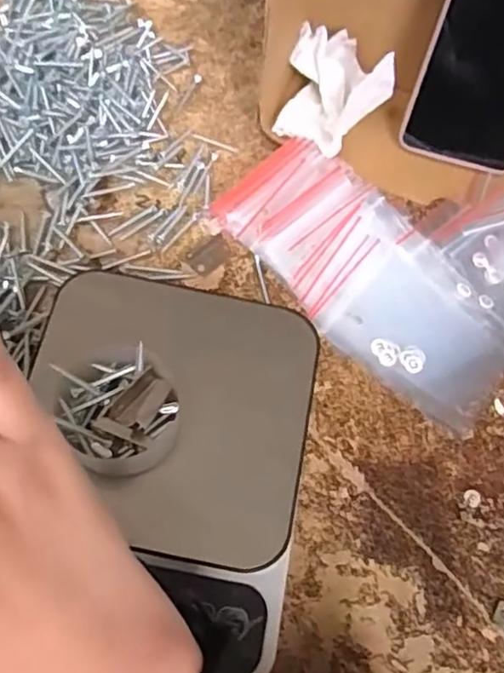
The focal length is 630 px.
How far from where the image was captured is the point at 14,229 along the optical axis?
0.384 m

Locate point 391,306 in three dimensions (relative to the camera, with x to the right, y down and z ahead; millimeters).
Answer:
(83, -15, 381)

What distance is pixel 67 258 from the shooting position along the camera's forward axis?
0.379 m

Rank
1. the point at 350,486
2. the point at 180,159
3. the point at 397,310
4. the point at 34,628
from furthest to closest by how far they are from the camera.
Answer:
1. the point at 180,159
2. the point at 397,310
3. the point at 350,486
4. the point at 34,628

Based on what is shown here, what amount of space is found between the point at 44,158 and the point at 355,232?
0.639 feet

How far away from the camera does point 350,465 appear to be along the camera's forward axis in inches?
13.37

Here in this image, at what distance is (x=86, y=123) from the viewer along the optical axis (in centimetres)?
41.3

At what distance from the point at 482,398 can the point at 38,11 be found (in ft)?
1.271

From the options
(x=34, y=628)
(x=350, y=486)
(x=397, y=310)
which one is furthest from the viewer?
(x=397, y=310)

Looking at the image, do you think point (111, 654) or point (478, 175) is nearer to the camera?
point (111, 654)

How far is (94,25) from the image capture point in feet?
1.496

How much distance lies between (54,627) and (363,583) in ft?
0.614

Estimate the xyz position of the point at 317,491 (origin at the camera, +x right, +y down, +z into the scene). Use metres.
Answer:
(0.035, 0.085, 0.330)

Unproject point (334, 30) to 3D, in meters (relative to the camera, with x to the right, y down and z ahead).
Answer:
(0.054, -0.198, 0.447)

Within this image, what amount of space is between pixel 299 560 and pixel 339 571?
0.84 inches

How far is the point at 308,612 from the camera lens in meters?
0.300

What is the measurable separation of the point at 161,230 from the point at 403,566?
0.787 feet

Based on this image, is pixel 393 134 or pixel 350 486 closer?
pixel 350 486

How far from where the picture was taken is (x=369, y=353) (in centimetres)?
36.9

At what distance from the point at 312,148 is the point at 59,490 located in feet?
0.983

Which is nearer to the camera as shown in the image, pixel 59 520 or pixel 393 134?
pixel 59 520

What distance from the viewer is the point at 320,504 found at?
1.073ft

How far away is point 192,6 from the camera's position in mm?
494
